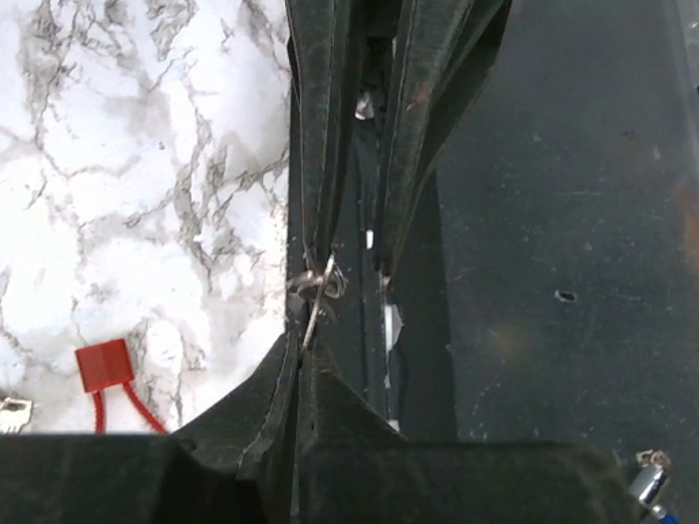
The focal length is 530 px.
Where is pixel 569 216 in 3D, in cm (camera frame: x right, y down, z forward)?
(22.8, -4.7, 56.2)

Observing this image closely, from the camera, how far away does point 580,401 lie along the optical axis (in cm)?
50.3

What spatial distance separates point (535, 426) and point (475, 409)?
6.3 centimetres

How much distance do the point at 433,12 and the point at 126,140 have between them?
0.37 metres

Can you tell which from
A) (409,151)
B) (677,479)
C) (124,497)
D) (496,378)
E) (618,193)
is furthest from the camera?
(618,193)

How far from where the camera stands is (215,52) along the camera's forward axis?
0.47m

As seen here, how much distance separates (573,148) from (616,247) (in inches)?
4.58

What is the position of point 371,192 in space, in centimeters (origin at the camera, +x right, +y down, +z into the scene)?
(1.9, -6.3, 48.8)

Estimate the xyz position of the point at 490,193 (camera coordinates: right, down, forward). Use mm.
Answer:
(139, -67, 534)

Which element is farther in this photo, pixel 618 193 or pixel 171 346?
pixel 618 193

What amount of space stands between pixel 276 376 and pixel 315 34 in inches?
2.82

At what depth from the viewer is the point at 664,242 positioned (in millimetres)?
601

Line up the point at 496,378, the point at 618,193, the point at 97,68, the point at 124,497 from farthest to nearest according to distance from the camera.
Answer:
the point at 618,193 → the point at 496,378 → the point at 97,68 → the point at 124,497

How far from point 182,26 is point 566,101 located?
415 mm

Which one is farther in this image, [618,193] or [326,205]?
[618,193]

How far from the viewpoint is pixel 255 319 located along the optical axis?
418 mm

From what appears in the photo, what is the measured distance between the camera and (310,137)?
11.6cm

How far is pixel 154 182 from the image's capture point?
419mm

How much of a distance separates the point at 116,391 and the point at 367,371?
194mm

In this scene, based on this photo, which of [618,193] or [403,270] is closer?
[403,270]

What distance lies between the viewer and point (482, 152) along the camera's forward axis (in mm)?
545

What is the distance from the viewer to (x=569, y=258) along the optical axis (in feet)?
1.79

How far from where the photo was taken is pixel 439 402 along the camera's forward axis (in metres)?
0.45
